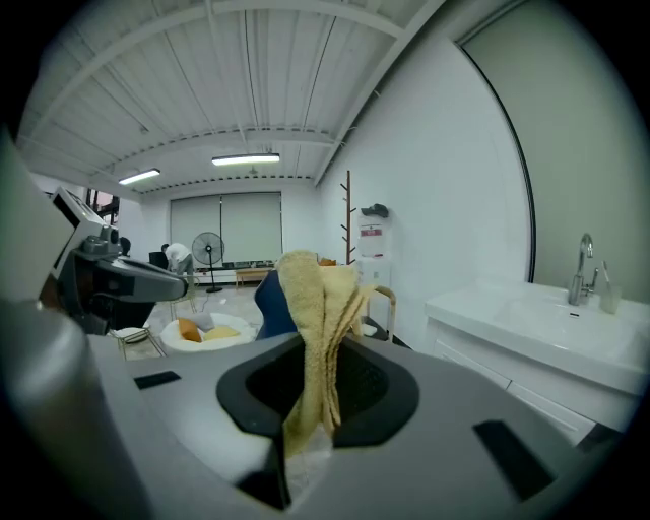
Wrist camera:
how far away is the yellow cloth located at column 315, row 305 from the camera in this shot
10 cm.
how far away is the point at column 348, row 226 from the camera in this shot
148 cm.
how far away is the point at column 369, row 118 from the camera in this shot
156 cm.
how far away is the point at column 393, row 254 from the camera in this shot
141 cm.
how far away is the point at column 219, row 143 from the camera in this shot
187 cm.
how far away is the point at column 423, row 337 from the camera in this shot
103 cm.
Which of the point at column 411, row 154 and the point at column 209, row 224 is at the greater distance from the camera?
The point at column 209, row 224.
How far off is the yellow cloth located at column 315, row 305 from the point at column 369, row 118?
241 cm.
